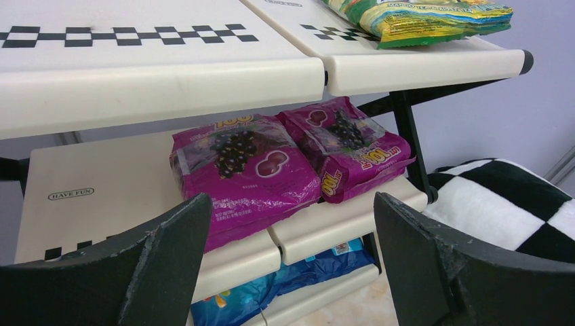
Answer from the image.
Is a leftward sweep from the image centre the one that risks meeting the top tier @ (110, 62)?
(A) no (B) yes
(B)
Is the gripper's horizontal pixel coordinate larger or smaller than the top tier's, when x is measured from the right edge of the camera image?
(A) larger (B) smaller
(B)
